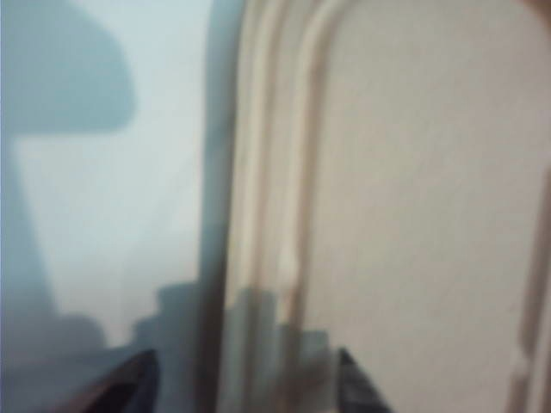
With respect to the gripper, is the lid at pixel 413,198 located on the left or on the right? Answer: Right.
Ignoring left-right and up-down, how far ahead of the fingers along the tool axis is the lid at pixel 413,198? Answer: Roughly 1.5in.
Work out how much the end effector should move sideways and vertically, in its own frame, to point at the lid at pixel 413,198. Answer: 1.9in to the right, 1.0in up.
